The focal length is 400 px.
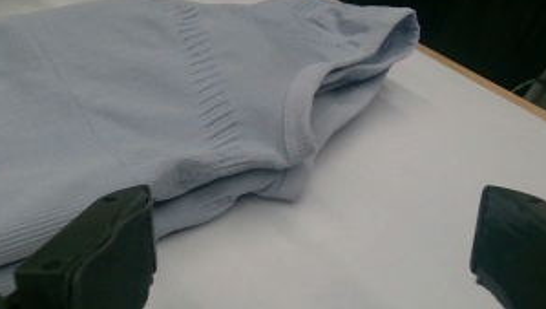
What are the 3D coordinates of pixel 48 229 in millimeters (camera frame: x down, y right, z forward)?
(27, -81, 142)

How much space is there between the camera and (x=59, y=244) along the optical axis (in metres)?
0.07

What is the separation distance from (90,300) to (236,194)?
0.384 feet

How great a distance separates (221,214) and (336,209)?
62 mm

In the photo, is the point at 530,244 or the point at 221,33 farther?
the point at 221,33

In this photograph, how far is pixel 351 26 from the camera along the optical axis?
29.4cm

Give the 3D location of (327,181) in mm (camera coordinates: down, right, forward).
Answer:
(16, 31, 224)

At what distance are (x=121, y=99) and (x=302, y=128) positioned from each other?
8.7 centimetres

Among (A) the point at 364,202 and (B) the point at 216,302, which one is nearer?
(B) the point at 216,302

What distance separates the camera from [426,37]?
1565 mm

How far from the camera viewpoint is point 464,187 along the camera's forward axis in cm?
25.2

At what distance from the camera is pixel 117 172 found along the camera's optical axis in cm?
16.2

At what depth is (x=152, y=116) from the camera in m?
0.19

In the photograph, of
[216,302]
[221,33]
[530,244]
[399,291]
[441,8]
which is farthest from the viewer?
[441,8]

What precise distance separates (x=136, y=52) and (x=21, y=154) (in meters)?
0.08

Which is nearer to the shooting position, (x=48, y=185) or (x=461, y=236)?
(x=48, y=185)

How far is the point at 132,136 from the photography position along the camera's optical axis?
0.590ft

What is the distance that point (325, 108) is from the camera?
0.836 feet

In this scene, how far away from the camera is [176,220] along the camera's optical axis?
0.547ft

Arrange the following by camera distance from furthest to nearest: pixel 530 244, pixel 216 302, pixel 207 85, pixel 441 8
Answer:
pixel 441 8, pixel 207 85, pixel 216 302, pixel 530 244

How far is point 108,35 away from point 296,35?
0.12 m

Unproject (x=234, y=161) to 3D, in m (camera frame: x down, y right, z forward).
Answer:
(0.003, -0.016, 0.172)

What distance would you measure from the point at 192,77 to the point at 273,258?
0.324ft
